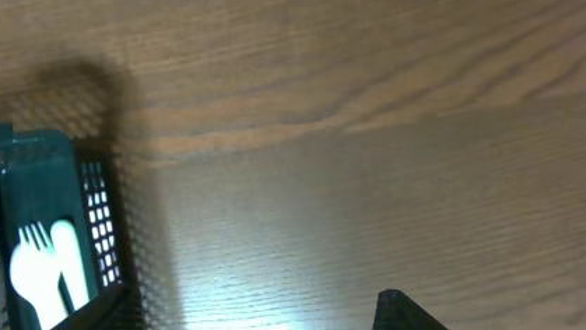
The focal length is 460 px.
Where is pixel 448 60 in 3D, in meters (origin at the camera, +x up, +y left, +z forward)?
(0.083, -0.123, 0.371)

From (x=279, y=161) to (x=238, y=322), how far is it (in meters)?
0.140

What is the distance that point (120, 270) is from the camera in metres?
0.364

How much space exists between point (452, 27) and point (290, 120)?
14.9cm

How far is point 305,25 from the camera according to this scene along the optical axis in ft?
1.222

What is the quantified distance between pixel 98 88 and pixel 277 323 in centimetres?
25.2

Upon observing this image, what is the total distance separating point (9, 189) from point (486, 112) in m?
0.405

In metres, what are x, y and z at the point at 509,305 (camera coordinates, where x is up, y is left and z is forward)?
(-0.111, -0.171, 0.375)

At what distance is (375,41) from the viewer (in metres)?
0.372

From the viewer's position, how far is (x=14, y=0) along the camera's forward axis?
37.8 cm

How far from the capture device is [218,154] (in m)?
0.378

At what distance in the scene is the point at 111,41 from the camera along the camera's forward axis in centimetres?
37.7

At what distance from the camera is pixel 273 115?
0.376 m

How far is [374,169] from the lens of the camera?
0.375m

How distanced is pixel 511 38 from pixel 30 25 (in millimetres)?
404

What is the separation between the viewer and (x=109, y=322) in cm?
7.5

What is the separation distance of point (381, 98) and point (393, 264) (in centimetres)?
13.5

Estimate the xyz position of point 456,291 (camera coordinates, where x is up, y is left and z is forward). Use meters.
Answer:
(-0.101, -0.130, 0.376)
